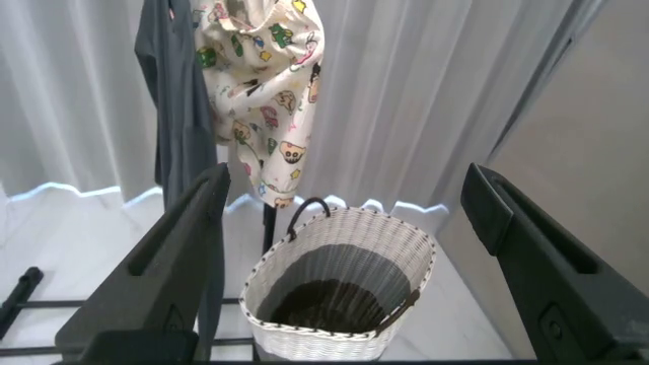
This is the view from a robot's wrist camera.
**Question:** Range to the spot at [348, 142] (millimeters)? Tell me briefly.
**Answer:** Seen from the camera, the spot at [348, 142] lies at a depth of 1466mm.

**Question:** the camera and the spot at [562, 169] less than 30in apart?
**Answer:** no

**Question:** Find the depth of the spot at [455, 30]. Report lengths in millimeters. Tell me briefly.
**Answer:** The z-distance from the camera to the spot at [455, 30] is 1235mm.

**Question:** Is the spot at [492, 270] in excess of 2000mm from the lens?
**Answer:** no

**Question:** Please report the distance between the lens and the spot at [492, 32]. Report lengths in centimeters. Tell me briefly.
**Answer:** The spot at [492, 32] lies at roughly 126.9cm from the camera.

